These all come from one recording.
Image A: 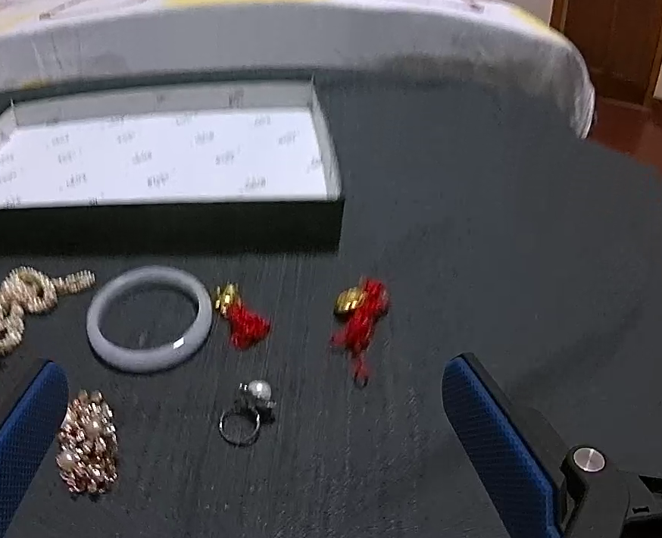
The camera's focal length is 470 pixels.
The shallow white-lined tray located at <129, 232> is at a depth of 0.269 m.
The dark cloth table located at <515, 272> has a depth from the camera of 0.287 m.
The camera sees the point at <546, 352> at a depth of 0.238 m.
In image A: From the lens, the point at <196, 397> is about 0.207 m away.
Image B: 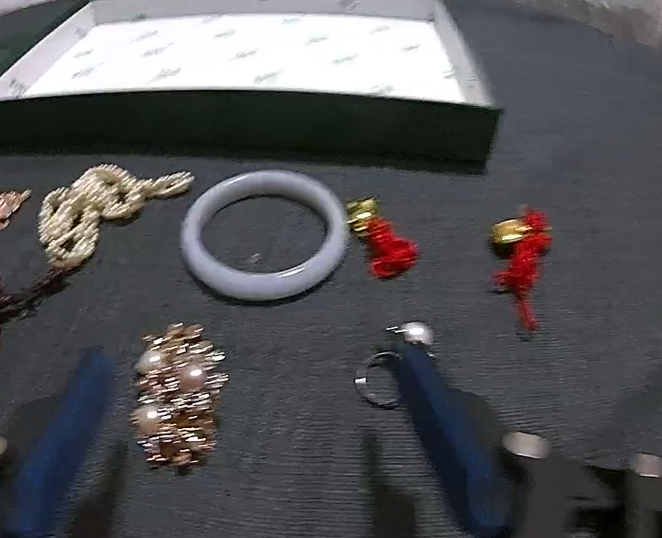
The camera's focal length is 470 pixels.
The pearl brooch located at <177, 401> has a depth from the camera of 0.134 m.
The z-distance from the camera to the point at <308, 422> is 0.147 m.
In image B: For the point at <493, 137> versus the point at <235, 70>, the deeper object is the point at <235, 70>.
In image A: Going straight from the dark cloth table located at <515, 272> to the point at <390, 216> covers 0.095 m.
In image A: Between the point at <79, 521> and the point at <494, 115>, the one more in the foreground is the point at <79, 521>.
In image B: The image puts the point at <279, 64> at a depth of 0.299 m.
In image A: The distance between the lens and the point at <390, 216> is 0.323 m.
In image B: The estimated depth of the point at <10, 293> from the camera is 0.169 m.
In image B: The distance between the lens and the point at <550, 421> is 0.147 m.
